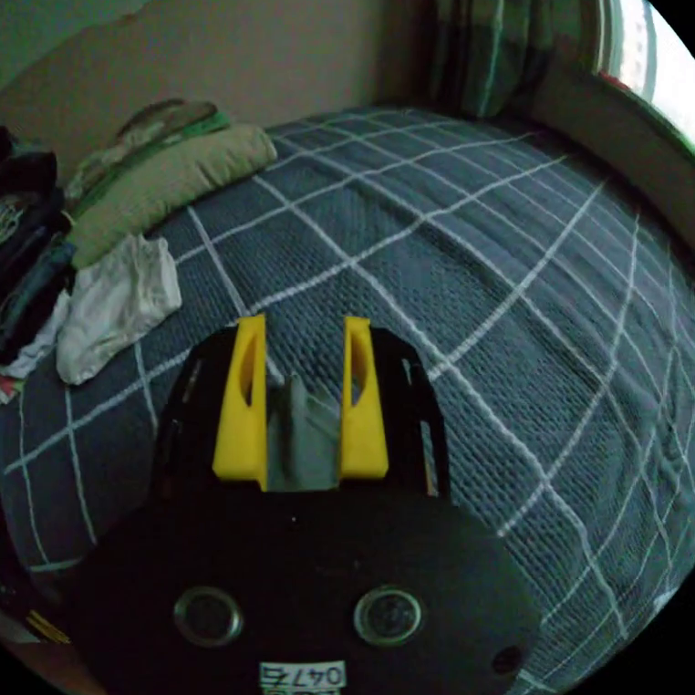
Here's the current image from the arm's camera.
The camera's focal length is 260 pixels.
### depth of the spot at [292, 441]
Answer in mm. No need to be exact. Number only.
267

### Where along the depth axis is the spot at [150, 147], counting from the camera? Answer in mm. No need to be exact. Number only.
380

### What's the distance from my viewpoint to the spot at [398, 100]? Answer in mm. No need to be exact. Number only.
993

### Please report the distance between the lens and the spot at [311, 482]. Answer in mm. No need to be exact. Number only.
247

